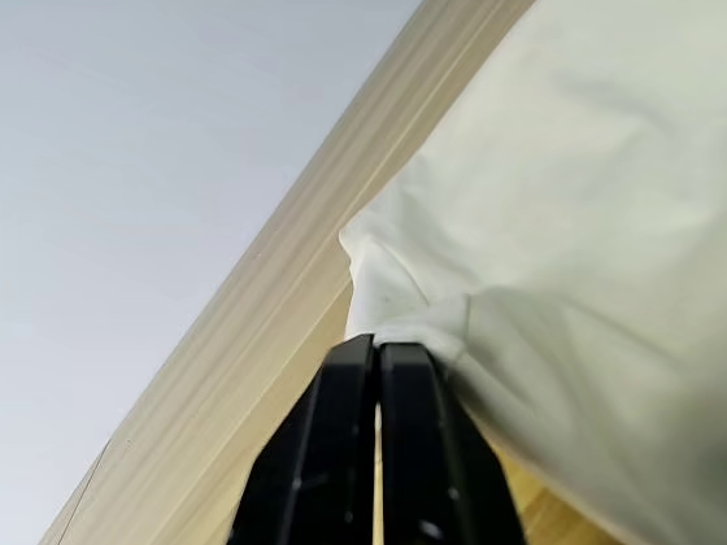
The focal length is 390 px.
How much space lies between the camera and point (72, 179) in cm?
59.1

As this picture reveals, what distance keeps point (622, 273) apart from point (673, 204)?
0.096 feet

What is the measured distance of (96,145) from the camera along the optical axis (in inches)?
23.08

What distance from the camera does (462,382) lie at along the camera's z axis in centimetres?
8.4

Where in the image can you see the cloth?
(597, 222)

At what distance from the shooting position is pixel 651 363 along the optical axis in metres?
0.12

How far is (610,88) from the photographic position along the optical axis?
0.17 meters

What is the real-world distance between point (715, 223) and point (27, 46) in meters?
0.75

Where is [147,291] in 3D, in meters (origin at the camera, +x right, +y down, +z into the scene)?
(-0.359, 0.032, 0.660)

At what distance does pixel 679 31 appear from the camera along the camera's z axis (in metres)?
0.16

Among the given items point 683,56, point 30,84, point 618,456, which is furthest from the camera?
point 30,84

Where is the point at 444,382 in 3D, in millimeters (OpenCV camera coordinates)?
(15, 21, 72)

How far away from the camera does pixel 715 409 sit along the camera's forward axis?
0.338 feet

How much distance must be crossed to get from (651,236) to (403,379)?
0.383ft

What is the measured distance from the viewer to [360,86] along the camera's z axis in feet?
2.11

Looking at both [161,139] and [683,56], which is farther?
[161,139]

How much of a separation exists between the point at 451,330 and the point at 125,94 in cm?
65.2
